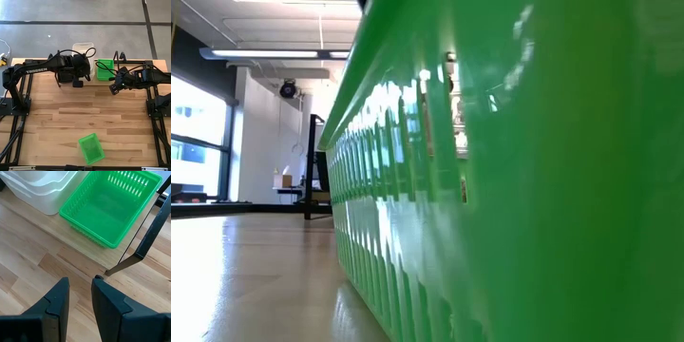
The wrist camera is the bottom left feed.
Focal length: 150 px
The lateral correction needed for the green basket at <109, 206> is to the right.
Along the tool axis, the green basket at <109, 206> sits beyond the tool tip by 242 mm.
